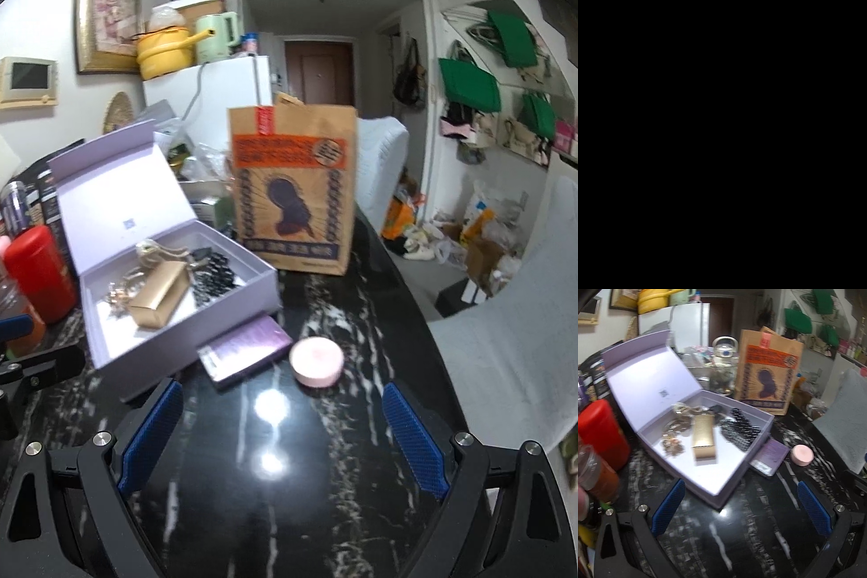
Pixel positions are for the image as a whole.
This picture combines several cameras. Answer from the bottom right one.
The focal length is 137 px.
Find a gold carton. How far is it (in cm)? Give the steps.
Location: (703, 438)
Endpoints: (692, 436), (713, 434)
Size in the image = sqrt((713 - 692)^2 + (436 - 434)^2) = 21 px
Real size: about 4.3 cm
Depth = focal length * real size / size in the image = 137 * 4.3 / 21 = 28.1 cm
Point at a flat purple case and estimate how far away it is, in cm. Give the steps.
Location: (771, 456)
Endpoints: (759, 450), (780, 465)
Size in the image = sqrt((780 - 759)^2 + (465 - 450)^2) = 26 px
Real size: about 5.3 cm
Depth = focal length * real size / size in the image = 137 * 5.3 / 26 = 27.9 cm
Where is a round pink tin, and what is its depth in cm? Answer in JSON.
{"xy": [802, 454], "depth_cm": 28.1}
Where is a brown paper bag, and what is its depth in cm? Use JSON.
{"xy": [768, 370], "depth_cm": 30.6}
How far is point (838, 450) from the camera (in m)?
0.659
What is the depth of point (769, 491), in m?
0.241
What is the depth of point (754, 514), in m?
0.209
